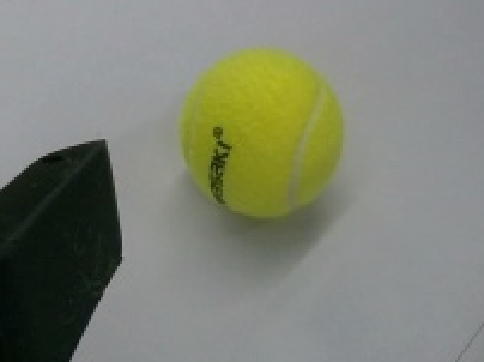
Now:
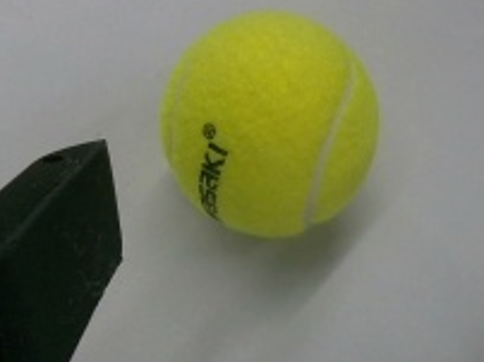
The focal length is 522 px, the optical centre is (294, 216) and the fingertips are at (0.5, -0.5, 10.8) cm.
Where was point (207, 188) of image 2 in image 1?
[215, 175]
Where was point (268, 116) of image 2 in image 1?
[260, 120]
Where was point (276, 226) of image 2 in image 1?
[267, 205]
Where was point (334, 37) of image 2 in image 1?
[308, 66]
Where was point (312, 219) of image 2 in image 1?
[295, 201]
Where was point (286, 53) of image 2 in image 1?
[272, 77]
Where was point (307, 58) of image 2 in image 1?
[288, 80]
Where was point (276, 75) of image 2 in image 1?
[266, 92]
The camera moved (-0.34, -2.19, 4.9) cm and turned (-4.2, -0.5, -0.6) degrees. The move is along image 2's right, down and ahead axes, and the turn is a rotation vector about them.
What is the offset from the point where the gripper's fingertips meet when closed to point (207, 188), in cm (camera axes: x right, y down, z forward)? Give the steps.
Same point in image 1: (215, 175)
Lens distortion: small
With the camera's turn undone = (215, 175) rotated by (4.2, 0.5, 0.6) degrees = (220, 135)
Disparity in y = 135 − 188 = -53 px
Pixels from centre = 135 − 216 = -81 px
Depth = (focal length × move down − pixels from centre × move ahead) ÷ disparity = (522 × (-2.19) − (-81) × 4.9) ÷ (-53) = (-1143.18 − (-396.9)) ÷ (-53) = -746.28 ÷ (-53) = 14.1 cm
Right of the camera = (x − centre x) × depth ÷ focal length = (207 − 294) × 14.1 ÷ 522 = -2.4 cm
Down from the camera = (y − centre y) × depth ÷ focal length = (188 − 216) × 14.1 ÷ 522 = -0.8 cm
Offset = (right, down, depth) − fingertips = (-2.4, -0.8, 14.1) − (0.5, -0.5, 10.8) = (-2.9, -0.3, 3.3) cm
Would closing now pinch that exact spot? no
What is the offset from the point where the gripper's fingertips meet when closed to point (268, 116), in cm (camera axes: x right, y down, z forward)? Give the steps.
Same point in image 1: (260, 120)
Lens distortion: small
With the camera's turn undone = (260, 120) rotated by (4.2, 0.5, 0.6) degrees = (265, 80)
Disparity in y = 80 − 116 = -36 px
Pixels from centre = 80 − 216 = -136 px
Depth = (focal length × move down − pixels from centre × move ahead) ÷ disparity = (522 × (-2.19) − (-136) × 4.9) ÷ (-36) = (-1143.18 − (-666.4)) ÷ (-36) = -476.78 ÷ (-36) = 13.2 cm
Right of the camera = (x − centre x) × depth ÷ focal length = (268 − 294) × 13.2 ÷ 522 = -0.7 cm
Down from the camera = (y − centre y) × depth ÷ focal length = (116 − 216) × 13.2 ÷ 522 = -2.5 cm
Offset = (right, down, depth) − fingertips = (-0.7, -2.5, 13.2) − (0.5, -0.5, 10.8) = (-1.2, -2.0, 2.4) cm
Would closing now pinch that exact spot? no
